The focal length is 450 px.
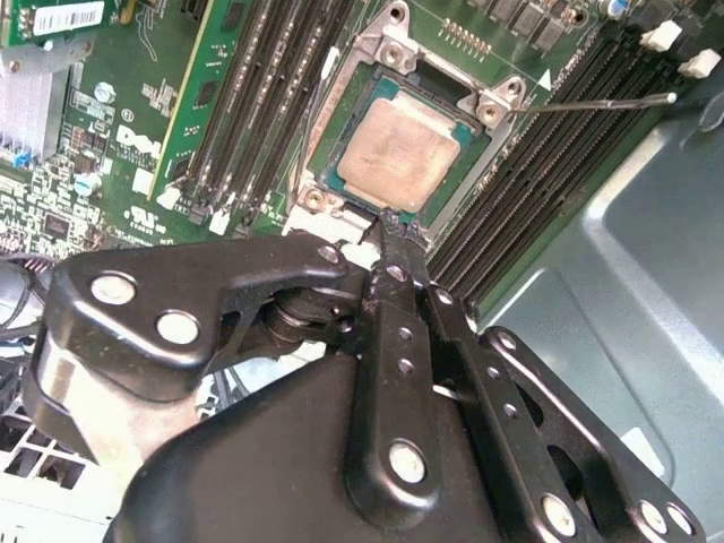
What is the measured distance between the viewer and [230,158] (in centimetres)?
19.8

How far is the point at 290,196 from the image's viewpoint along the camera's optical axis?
8.25 inches

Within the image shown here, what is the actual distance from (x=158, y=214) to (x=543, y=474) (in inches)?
8.01

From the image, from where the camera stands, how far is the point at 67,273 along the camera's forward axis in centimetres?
6.5

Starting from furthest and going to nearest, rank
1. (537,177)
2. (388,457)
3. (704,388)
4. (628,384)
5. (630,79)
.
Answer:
(537,177), (630,79), (628,384), (704,388), (388,457)

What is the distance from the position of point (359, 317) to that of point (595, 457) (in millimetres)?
58

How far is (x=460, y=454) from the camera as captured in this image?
0.08 m

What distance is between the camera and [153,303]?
6.9 centimetres

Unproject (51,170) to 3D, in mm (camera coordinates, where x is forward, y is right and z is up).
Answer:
(206, -143, 46)

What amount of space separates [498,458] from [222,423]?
0.04 metres

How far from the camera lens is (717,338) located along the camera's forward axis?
0.14 meters

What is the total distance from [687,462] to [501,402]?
86 millimetres

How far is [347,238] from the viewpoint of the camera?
211mm

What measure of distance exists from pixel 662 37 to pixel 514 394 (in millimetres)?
146

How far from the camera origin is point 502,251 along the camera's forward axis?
22.5 centimetres

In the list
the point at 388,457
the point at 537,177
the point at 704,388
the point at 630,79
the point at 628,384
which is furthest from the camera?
the point at 537,177

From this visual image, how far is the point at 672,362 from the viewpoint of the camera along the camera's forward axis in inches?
5.69

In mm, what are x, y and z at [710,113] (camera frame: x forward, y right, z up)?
(169, 134, 60)

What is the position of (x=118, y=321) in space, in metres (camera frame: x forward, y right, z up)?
(0.062, -0.034, -0.007)

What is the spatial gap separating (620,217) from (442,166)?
81 mm

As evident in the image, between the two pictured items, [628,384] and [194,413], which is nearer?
[194,413]

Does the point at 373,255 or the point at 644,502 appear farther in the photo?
the point at 373,255

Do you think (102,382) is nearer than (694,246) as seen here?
Yes
